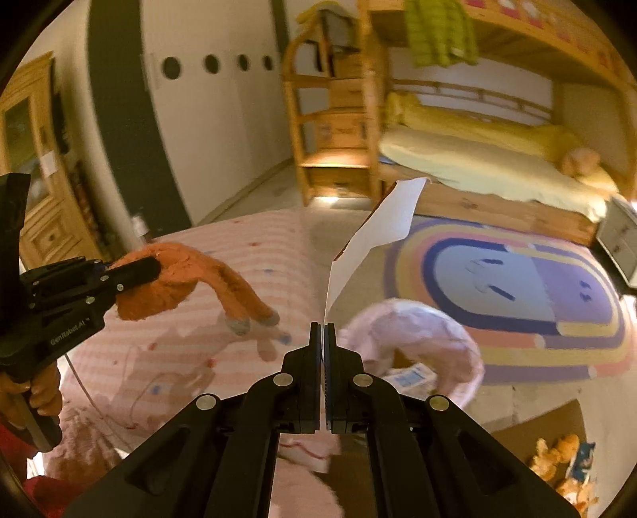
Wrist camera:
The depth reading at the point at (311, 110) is 230.6 cm.
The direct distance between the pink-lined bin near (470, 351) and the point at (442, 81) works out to 254.8 cm.
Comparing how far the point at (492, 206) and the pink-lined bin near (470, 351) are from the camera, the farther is the point at (492, 206).
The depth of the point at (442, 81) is 165.3 cm.
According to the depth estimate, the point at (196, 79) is 106.0 cm from the camera.
